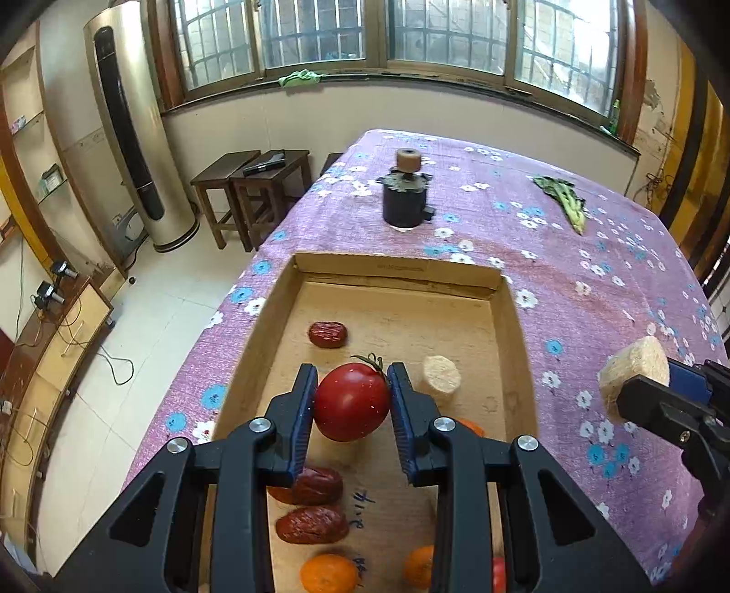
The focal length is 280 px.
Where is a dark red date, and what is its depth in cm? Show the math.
Position in the image: (325, 334)
Edge pixels: (308, 334), (346, 334)
Size in pixels = 346 - 308 = 38 px
Actual size ≈ 3.1 cm
Depth = focal length * actual size / size in pixels = 280 * 3.1 / 38 = 22.8 cm
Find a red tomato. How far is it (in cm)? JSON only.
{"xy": [353, 396], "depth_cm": 10.0}
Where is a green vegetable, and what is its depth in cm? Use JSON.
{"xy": [559, 190], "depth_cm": 39.4}
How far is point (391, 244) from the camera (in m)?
0.320
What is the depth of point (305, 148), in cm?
132.0
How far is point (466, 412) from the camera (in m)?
0.190
